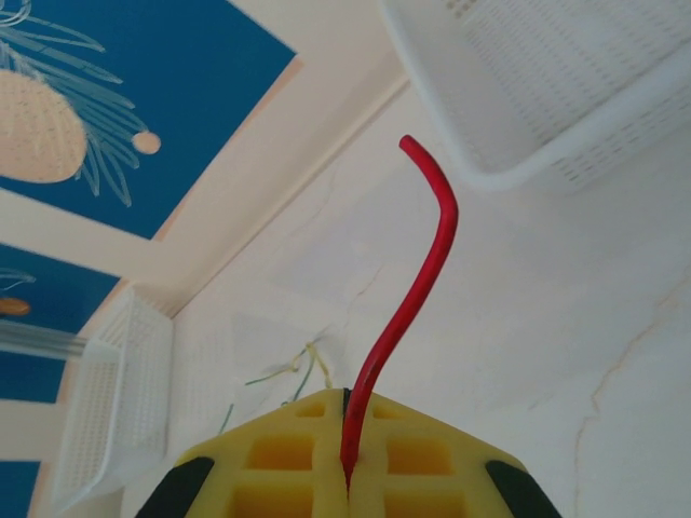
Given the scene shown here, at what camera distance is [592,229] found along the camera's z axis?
0.315 meters

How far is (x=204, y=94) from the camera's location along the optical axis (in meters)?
0.541

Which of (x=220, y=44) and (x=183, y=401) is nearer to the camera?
(x=220, y=44)

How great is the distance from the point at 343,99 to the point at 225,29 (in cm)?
17.3

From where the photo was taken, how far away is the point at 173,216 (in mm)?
695

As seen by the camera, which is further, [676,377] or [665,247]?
[665,247]

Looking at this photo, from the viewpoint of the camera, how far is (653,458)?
247 millimetres

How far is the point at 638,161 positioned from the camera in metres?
0.306

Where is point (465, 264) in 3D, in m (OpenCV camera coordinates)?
(0.113, 0.005, 0.390)

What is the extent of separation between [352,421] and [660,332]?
27.8 cm

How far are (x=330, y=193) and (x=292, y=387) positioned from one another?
0.264m

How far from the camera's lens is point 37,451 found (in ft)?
2.605

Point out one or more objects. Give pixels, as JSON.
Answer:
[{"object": "red cable", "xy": [427, 269]}]

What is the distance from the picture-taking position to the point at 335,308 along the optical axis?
19.92 inches

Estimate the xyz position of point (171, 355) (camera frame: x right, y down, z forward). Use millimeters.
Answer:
(-329, 185, 807)

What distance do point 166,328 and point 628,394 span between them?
774mm

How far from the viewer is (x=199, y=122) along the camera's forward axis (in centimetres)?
57.1
